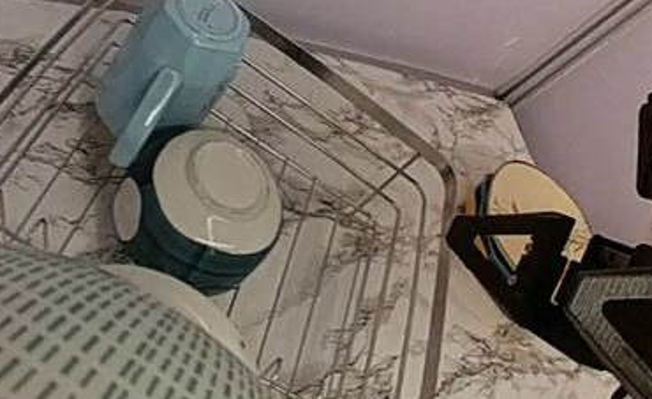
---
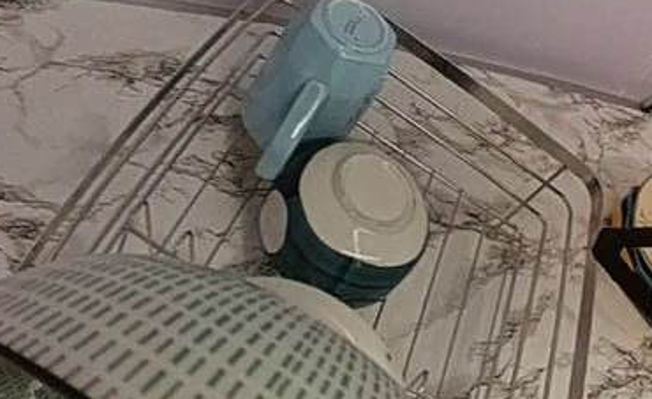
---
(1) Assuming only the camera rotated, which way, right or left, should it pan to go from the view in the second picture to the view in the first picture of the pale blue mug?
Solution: right
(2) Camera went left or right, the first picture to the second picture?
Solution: left
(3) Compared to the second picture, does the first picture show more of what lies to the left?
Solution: no
